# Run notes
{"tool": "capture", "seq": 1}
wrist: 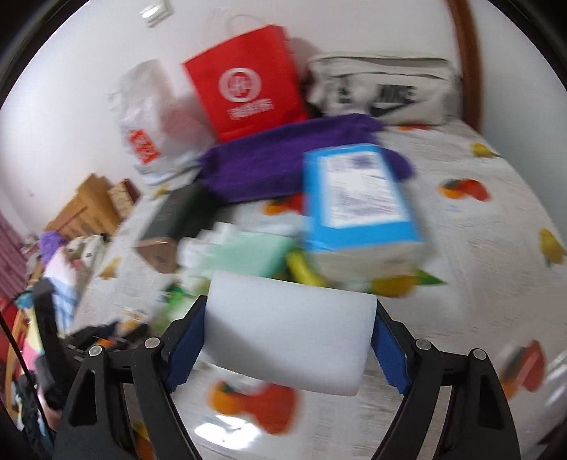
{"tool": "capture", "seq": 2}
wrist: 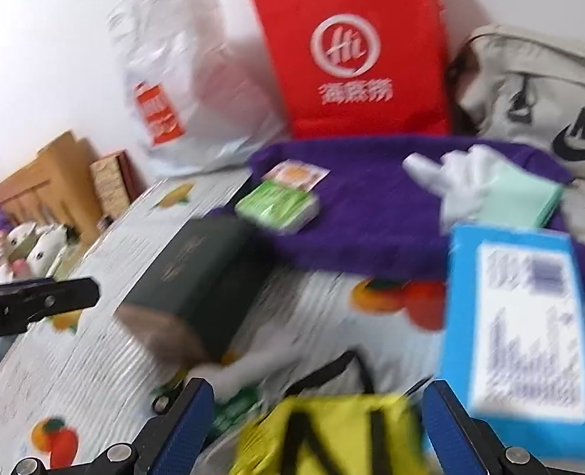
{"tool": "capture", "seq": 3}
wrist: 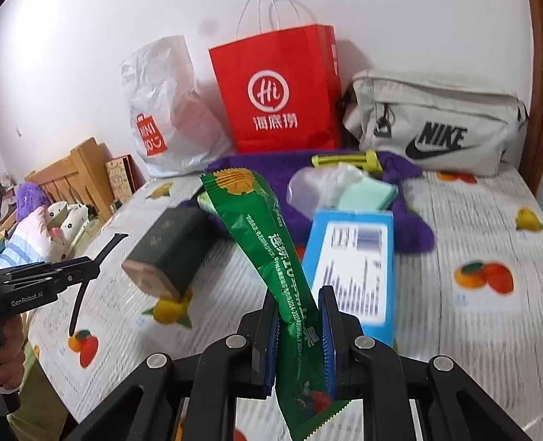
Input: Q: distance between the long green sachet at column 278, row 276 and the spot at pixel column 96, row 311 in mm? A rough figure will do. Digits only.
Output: 381
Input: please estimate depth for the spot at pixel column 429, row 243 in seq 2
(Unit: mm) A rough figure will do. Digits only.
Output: 245
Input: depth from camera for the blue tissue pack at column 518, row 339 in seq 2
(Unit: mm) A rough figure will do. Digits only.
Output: 141
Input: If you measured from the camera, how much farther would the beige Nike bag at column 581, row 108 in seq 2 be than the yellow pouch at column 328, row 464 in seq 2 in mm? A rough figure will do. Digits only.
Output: 122
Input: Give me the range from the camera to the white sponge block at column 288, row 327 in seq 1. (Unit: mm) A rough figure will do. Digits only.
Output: 90
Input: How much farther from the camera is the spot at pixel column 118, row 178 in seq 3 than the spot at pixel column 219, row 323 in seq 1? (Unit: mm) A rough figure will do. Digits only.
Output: 809
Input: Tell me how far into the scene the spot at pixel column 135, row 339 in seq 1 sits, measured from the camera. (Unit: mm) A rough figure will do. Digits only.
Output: 191
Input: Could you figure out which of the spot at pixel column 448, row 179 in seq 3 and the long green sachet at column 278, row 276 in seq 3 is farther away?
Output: spot at pixel column 448, row 179 in seq 3
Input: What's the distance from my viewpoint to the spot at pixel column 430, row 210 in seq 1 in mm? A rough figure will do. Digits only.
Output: 222
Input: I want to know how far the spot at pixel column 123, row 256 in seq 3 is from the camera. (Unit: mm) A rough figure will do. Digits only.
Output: 411
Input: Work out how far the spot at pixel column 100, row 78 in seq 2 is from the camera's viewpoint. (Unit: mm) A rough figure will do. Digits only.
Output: 713
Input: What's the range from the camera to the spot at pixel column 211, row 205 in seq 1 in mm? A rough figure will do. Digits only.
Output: 313
